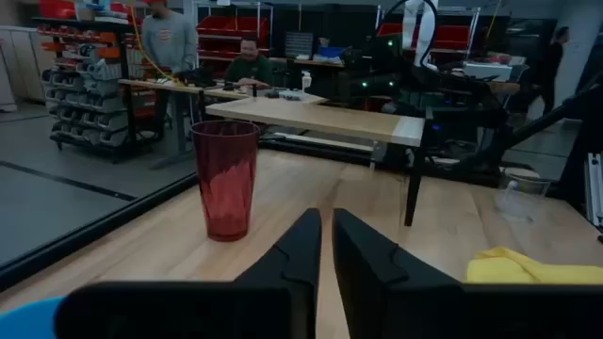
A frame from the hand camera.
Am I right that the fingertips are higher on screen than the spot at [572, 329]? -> Yes.
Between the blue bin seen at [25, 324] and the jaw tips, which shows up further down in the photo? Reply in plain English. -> In the photo, the blue bin seen at [25, 324] appears further down.
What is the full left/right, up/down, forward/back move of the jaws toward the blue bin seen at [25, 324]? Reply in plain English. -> In gripper coordinates, the offset from the fingertips to the blue bin seen at [25, 324] is 19.0 cm left, 10.4 cm down and 5.3 cm forward.
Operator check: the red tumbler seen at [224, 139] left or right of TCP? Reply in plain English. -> In this image, the red tumbler sits on the gripper's left.
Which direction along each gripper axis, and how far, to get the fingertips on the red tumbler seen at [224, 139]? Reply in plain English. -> The fingertips will meet the red tumbler seen at [224, 139] after a gripper-frame move of 10.9 cm left, 3.6 cm down and 27.2 cm forward.
